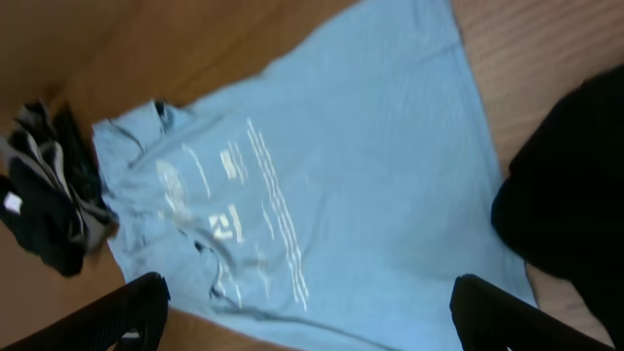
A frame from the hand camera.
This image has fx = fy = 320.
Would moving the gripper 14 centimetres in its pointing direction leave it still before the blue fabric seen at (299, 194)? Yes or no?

Yes.

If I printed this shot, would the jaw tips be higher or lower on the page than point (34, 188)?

Lower.

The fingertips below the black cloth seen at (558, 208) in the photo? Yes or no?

Yes.

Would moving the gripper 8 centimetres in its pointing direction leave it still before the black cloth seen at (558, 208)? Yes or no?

Yes.

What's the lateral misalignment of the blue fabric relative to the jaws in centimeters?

1.4 centimetres left.

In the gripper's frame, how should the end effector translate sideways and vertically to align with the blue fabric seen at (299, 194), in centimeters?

1.4 centimetres left, 11.8 centimetres down.

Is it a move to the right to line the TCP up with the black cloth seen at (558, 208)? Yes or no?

Yes.

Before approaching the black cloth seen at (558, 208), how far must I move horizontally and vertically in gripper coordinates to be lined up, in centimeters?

20.4 centimetres right, 6.1 centimetres down.

